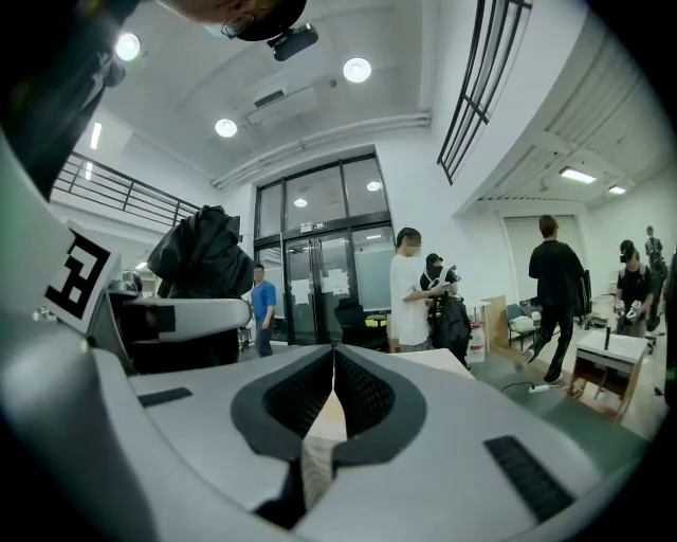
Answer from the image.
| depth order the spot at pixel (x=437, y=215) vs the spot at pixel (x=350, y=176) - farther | The spot at pixel (x=350, y=176) |
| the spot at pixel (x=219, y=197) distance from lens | 4.11 metres |
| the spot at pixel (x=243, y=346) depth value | 3.11 metres |
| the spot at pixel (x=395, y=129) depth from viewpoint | 2.99 metres |
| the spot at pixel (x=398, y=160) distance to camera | 3.02 metres |
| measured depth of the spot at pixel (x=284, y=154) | 3.42 metres |
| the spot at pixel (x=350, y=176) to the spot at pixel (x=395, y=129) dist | 1.62 metres |
